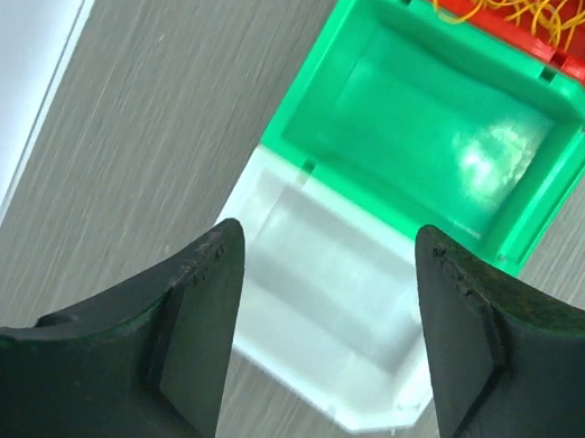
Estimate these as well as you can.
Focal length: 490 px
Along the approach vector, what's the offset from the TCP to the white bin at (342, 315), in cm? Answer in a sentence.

Moving straight along its axis, the tool tip reaches the level of the white bin at (342, 315) after 7.2 centimeters.

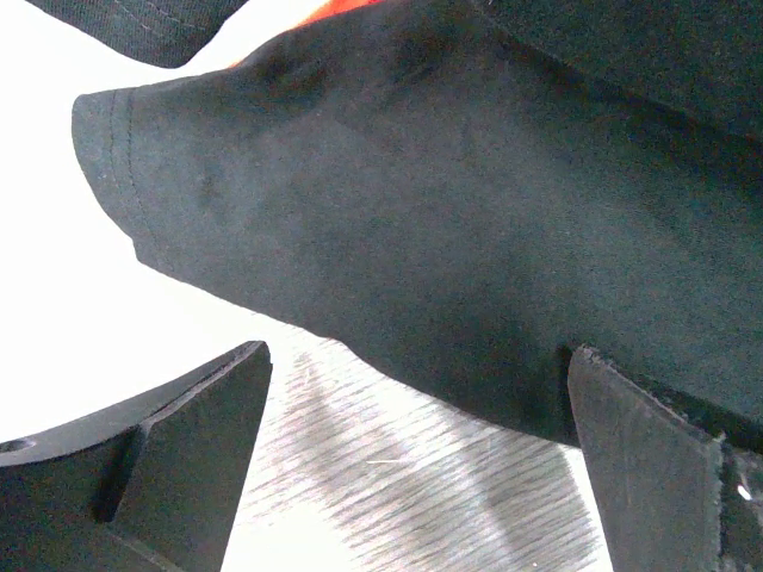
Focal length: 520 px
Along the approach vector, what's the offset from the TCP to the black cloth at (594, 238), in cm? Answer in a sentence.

Moving straight along its axis, the tool tip reaches the level of the black cloth at (594, 238) after 2.8 centimeters.

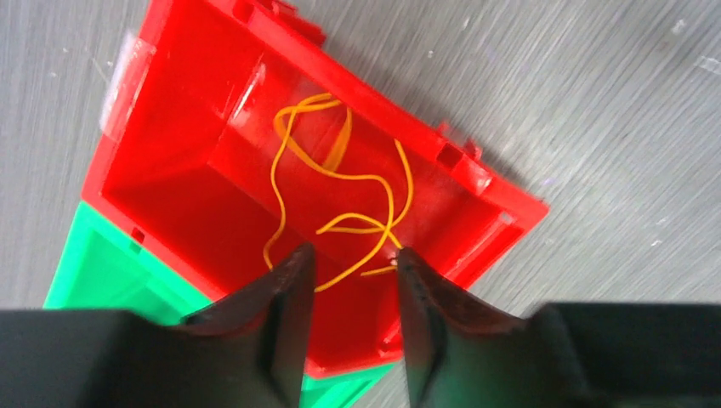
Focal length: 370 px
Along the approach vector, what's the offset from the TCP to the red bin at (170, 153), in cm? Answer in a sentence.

Moving straight along its axis, the tool tip reaches the level of the red bin at (170, 153) after 6.3 centimeters.

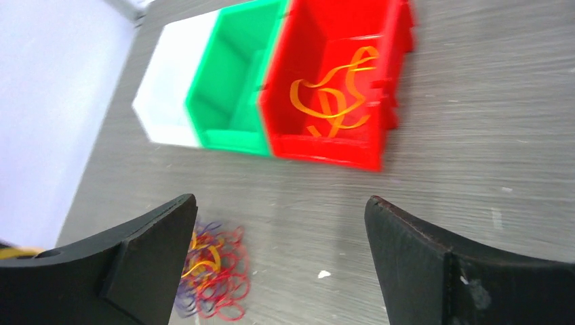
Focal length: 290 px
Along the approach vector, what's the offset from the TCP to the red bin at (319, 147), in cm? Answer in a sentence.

Moving straight along its axis, the tool tip reaches the level of the red bin at (319, 147) after 11.4 centimeters.

